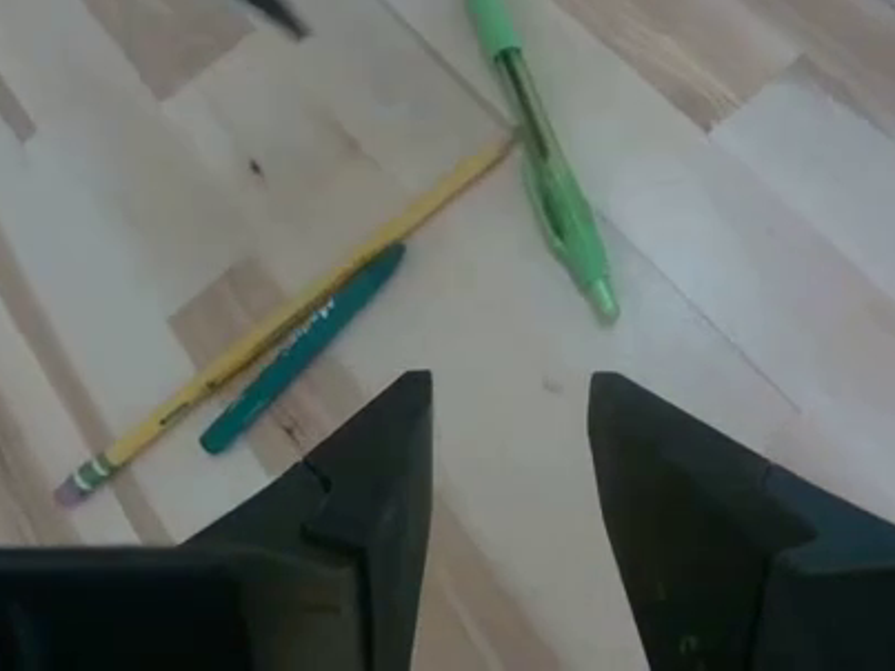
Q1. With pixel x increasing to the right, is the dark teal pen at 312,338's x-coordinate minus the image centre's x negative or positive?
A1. Negative.

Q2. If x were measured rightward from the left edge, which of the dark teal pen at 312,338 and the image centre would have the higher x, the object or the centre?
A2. The centre.

